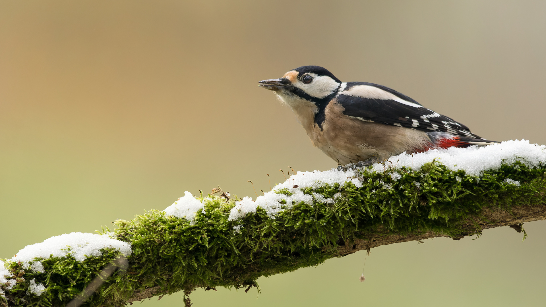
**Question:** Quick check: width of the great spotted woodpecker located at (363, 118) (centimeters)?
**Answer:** 7.4 cm.

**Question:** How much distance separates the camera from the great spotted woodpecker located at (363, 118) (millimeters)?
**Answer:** 374 mm.

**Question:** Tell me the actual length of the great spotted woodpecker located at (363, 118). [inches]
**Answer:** 8.7 in.

